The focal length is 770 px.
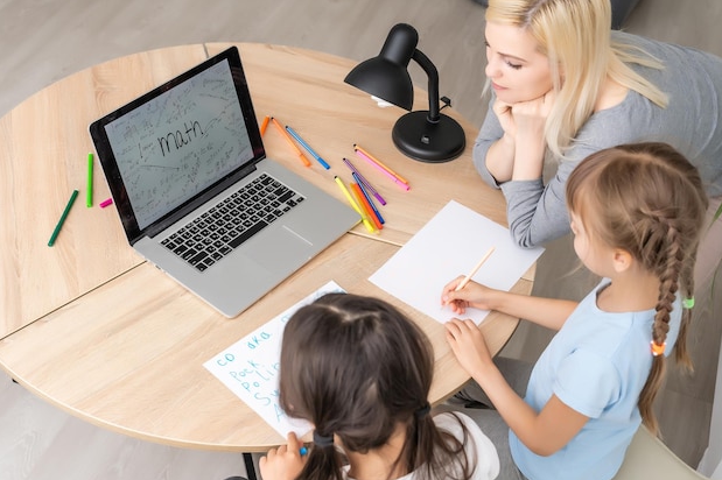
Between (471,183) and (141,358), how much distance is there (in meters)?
0.74

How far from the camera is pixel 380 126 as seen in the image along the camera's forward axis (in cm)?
168

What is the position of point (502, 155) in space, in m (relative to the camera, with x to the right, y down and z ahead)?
(0.28, -0.17, 1.52)

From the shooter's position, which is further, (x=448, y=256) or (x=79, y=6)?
(x=79, y=6)

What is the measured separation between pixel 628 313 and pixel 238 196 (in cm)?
73

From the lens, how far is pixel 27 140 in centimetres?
154

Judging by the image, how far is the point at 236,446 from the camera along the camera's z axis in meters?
1.12

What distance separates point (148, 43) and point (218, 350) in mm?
2112

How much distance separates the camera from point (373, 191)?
5.00 feet

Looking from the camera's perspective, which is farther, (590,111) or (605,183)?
(590,111)

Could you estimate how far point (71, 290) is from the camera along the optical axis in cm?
130

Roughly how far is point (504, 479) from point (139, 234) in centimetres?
78

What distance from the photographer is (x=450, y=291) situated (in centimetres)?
133

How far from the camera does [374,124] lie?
168 cm

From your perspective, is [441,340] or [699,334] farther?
[699,334]

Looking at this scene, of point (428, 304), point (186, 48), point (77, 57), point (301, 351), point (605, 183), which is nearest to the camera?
point (301, 351)

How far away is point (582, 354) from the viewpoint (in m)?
1.15

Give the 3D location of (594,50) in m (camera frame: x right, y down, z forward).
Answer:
(0.41, -0.33, 1.36)

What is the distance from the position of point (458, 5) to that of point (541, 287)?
1.56m

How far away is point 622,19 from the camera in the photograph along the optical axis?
10.8ft

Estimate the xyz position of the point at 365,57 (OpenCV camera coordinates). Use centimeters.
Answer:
(2, -72, 306)

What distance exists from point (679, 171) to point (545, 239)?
36cm

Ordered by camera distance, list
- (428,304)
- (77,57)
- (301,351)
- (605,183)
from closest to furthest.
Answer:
(301,351) → (605,183) → (428,304) → (77,57)
